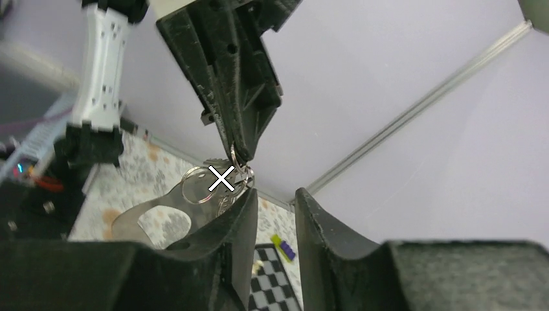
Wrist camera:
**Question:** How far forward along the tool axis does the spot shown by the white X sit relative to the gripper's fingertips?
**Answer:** 1.0 inches more.

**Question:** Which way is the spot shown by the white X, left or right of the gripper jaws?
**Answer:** Left, judging by the image.

